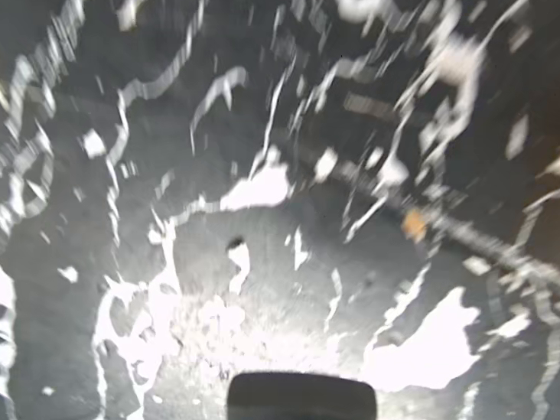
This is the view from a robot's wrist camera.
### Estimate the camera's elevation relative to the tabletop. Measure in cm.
16.4 cm

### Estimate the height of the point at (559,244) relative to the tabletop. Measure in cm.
0.0 cm

